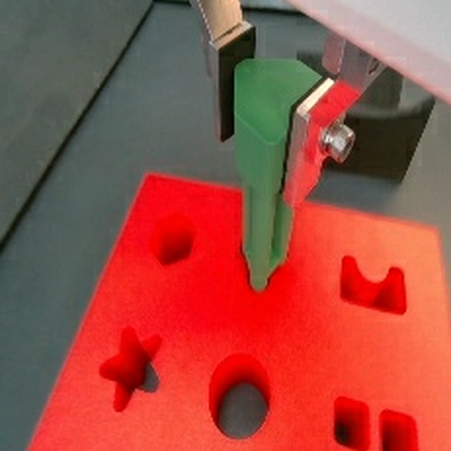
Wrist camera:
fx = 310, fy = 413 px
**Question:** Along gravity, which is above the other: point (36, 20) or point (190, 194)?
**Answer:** Point (36, 20)

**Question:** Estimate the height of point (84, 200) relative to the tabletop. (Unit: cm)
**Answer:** 0.0 cm

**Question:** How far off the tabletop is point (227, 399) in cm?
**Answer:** 0.0 cm

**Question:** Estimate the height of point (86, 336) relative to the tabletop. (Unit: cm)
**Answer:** 4.9 cm

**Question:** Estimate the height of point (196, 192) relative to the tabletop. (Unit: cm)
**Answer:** 4.9 cm

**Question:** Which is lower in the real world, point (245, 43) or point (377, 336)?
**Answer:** Point (377, 336)

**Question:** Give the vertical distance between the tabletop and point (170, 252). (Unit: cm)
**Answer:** 2.3 cm

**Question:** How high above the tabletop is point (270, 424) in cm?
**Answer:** 4.9 cm

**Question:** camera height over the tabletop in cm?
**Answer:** 23.3 cm

